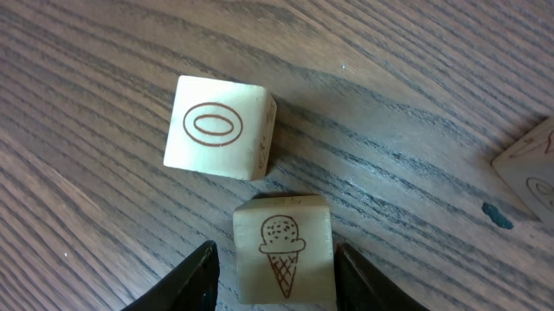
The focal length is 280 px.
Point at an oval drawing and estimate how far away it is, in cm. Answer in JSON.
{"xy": [212, 137], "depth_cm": 8.8}
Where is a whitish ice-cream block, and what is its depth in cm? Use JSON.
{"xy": [281, 225], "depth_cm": 8.4}
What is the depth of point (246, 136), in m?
0.087
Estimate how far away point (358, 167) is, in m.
0.113
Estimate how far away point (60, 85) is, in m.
0.128
